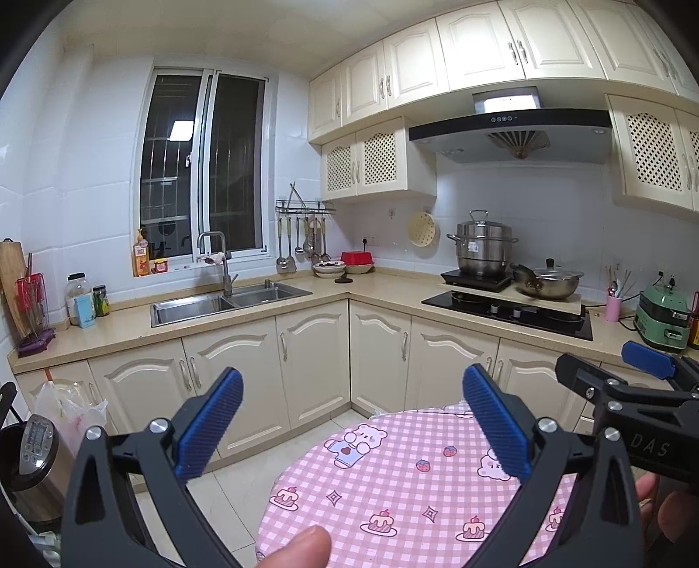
Straight-line distance, the sink located at 227,301 to the spot at 553,319? (in inches) Just the number.
59.4
How far from the L-shaped counter located at 306,301 is the spot at 245,314? (in inches) Just the number.
12.0
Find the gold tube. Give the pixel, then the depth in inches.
gold tube not visible
Need depth of the pink checked cloth located at 392,480 from the camera. (in inches) Just the number.
15.1
Please report the distance between the lens and the spot at 188,150. (in inches) Just the number.
50.2
Is the spot at 328,349 at less than 38in from the camera? True or false?
false
